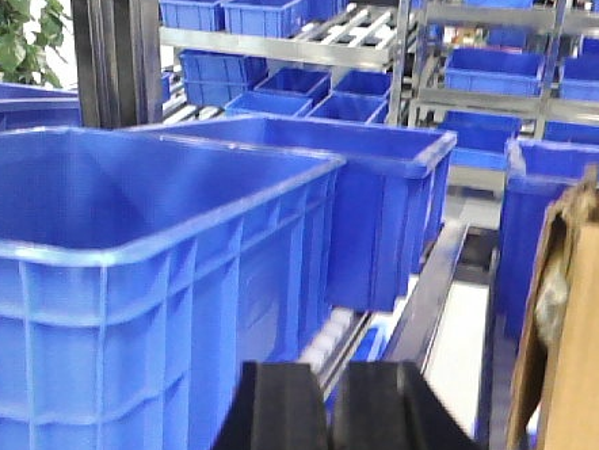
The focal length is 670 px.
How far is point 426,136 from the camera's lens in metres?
1.062

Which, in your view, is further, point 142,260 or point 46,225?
point 46,225

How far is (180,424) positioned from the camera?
1.375ft

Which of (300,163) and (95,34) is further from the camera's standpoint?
(95,34)

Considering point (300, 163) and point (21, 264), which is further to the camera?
point (300, 163)

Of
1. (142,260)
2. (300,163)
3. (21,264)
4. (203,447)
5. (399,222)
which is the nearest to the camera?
(21,264)

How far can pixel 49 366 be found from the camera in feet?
1.123

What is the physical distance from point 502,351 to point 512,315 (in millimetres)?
65

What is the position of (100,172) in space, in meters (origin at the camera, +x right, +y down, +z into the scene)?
(-0.216, -0.057, 0.745)

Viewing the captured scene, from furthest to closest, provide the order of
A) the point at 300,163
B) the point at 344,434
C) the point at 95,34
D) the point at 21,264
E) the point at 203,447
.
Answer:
the point at 95,34
the point at 300,163
the point at 203,447
the point at 21,264
the point at 344,434

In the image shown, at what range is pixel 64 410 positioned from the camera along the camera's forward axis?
34.9 centimetres

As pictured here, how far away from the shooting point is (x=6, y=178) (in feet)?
2.140

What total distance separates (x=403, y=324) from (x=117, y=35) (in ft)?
2.093

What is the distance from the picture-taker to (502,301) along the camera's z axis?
30.27 inches

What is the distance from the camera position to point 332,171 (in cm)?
68.0

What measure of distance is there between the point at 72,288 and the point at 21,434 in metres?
0.092

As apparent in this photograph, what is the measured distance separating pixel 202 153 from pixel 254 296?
24.2cm

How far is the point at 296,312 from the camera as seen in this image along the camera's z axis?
62.8 centimetres

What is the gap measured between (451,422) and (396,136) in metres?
1.011

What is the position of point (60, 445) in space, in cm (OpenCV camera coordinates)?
(-12.3, 11.4, 35.5)

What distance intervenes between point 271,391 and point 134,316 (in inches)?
9.85

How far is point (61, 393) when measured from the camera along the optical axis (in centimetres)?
34.7

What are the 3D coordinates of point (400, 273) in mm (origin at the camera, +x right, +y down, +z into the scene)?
(120, 57, 793)
